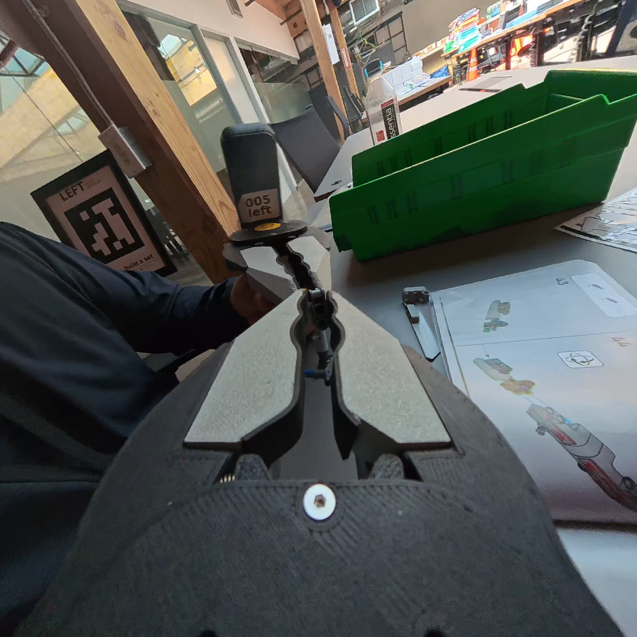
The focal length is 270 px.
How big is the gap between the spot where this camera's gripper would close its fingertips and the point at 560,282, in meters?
0.212

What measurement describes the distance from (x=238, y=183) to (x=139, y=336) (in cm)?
29.9

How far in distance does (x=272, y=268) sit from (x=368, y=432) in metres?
0.139

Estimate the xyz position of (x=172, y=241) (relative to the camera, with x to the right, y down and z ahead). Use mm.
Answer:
(-2039, -1074, 3721)

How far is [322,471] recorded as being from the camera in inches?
7.28

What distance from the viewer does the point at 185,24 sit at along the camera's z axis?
3111 millimetres

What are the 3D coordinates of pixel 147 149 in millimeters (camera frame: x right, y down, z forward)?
(-502, -495, 785)

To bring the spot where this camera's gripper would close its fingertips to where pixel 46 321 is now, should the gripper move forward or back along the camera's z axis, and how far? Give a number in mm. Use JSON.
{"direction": "forward", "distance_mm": 128}

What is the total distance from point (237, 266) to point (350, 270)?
0.214 meters

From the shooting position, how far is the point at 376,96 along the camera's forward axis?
58.8 centimetres

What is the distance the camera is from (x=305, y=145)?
1197 millimetres

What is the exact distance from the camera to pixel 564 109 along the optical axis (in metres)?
0.227

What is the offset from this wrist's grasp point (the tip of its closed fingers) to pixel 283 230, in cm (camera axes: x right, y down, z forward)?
(-3.1, -6.6, 9.0)

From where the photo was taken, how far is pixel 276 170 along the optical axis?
24.1 centimetres

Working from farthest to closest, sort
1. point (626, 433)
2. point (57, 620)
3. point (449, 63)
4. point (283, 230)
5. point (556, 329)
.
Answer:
point (449, 63)
point (283, 230)
point (556, 329)
point (626, 433)
point (57, 620)

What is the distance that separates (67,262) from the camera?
0.334 m

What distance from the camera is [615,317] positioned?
180 millimetres

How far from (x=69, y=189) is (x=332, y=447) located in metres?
0.885

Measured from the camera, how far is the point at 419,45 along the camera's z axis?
4880mm

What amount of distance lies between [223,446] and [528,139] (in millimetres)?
343

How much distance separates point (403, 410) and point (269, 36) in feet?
23.748

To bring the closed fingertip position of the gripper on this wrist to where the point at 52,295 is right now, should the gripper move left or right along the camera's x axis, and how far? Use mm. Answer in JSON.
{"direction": "left", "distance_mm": 291}

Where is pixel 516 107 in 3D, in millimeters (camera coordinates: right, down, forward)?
(279, -298, 377)

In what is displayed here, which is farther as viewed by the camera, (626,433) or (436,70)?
(436,70)

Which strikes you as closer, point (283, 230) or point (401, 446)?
point (401, 446)

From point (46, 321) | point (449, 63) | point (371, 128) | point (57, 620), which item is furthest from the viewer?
point (449, 63)
